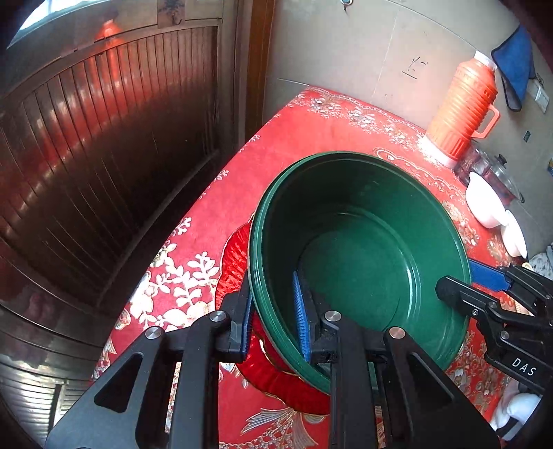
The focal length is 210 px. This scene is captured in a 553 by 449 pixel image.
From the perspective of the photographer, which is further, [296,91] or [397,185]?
[296,91]

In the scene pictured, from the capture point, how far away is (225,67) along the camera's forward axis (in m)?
0.47

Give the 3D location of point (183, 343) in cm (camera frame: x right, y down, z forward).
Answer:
(-3.5, 4.5, 6.7)

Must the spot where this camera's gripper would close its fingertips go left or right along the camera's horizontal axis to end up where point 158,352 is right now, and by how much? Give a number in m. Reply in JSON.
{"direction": "left", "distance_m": 0.040}

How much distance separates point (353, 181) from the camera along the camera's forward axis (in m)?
0.17

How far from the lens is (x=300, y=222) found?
0.17 m

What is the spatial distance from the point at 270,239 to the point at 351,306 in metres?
0.10

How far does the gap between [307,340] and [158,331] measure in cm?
5.8

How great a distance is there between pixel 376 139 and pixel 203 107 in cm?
44.5

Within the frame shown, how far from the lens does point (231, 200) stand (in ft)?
0.84

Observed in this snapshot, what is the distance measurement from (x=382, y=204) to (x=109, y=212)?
44.7cm

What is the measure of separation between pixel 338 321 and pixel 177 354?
0.07 metres

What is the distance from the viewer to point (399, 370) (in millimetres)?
49

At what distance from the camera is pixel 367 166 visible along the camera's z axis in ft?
0.52

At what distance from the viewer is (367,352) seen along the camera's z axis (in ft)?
0.21

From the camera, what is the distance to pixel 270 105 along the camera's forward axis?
715 mm

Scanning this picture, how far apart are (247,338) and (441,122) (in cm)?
60.8

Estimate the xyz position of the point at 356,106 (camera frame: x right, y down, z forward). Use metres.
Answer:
(0.243, -0.353, 0.524)

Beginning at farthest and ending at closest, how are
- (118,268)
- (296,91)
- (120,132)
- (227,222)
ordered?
(296,91) > (118,268) > (120,132) > (227,222)

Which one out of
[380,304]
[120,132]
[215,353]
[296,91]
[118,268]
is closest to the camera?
[215,353]

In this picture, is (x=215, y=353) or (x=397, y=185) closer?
(x=215, y=353)

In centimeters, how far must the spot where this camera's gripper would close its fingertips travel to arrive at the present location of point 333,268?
6.2

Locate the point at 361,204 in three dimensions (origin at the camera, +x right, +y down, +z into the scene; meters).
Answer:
(0.081, -0.020, 0.186)

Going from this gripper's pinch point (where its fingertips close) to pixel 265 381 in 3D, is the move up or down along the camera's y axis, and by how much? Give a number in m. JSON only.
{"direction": "down", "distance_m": 0.071}

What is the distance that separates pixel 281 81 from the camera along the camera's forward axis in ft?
2.05

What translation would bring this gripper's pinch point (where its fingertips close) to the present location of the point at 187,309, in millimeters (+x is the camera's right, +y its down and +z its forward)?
(-80, 43, 45)

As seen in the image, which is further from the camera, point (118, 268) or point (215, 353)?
point (118, 268)
